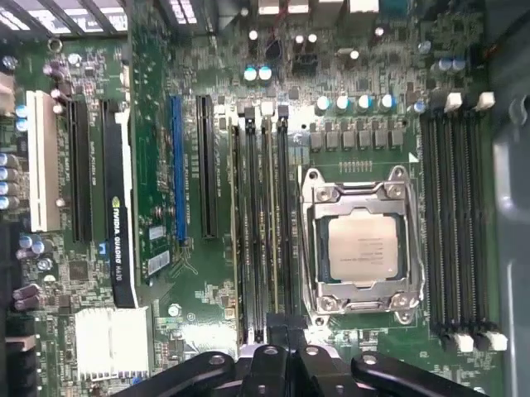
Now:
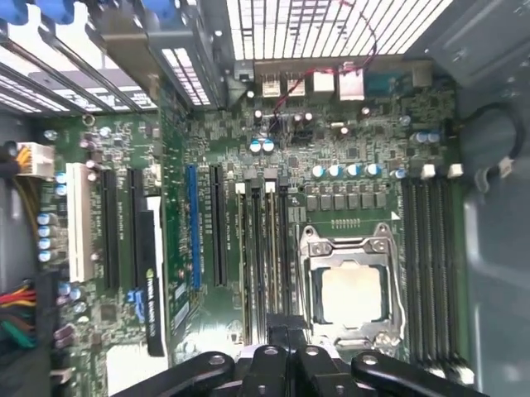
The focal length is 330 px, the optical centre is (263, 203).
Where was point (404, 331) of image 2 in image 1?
[424, 291]
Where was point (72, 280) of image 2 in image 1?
[34, 230]
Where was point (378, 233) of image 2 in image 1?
[394, 178]
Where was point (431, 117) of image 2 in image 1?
[454, 43]
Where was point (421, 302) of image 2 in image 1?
[444, 258]
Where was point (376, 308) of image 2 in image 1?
[391, 263]
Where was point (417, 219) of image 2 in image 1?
[439, 161]
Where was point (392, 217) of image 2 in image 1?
[410, 160]
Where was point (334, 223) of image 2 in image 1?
[343, 166]
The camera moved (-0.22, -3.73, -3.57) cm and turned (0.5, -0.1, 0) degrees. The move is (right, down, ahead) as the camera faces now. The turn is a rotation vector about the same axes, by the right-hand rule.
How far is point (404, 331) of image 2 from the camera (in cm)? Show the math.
In image 1: (424, 291)
Lens distortion: small
Corrected for the turn = (424, 291) rotated by (-0.5, 0.1, 0) degrees = (425, 294)
Disparity in y = 294 − 331 = -37 px
Pixels from centre = 294 − 203 = 91 px
Depth = (focal length × move down − pixels from centre × move ahead) / disparity = (330 × (-3.73) − 91 × (-3.57)) / (-37) = (-1230.9 − (-324.87)) / (-37) = -906.03 / (-37) = 24.5 cm
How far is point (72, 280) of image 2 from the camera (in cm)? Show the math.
In image 1: (34, 230)
Lens distortion: small
Corrected for the turn = (34, 230) rotated by (-0.5, 0.1, 0) degrees = (35, 233)
Disparity in y = 233 − 280 = -47 px
Pixels from centre = 233 − 203 = 30 px
Depth = (focal length × move down − pixels from centre × move ahead) / disparity = (330 × (-3.73) − 30 × (-3.57)) / (-47) = (-1230.9 − (-107.1)) / (-47) = -1123.8 / (-47) = 23.9 cm
